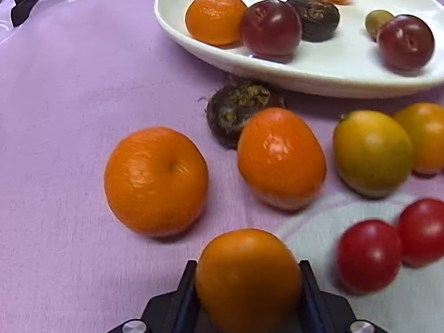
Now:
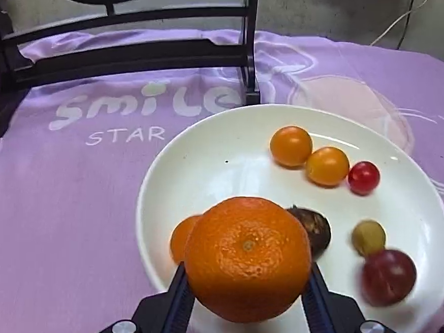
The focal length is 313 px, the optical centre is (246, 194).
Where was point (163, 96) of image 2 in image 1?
out of view
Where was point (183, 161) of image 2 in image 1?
out of view
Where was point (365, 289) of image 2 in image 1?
[386, 48]
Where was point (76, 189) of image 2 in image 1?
[94, 25]
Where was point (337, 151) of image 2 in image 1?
out of view
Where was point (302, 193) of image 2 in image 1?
hidden
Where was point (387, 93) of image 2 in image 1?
out of view
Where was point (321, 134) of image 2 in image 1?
out of view
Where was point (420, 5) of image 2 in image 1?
out of view
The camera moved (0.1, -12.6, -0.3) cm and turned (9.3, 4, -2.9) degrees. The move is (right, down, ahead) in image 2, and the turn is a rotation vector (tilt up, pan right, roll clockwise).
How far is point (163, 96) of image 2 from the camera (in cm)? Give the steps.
Same point in image 1: out of view, so can't triangulate
Depth ~ 36.0 cm
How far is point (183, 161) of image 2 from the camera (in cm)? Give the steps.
Same point in image 1: out of view, so can't triangulate
Depth ~ 26.8 cm
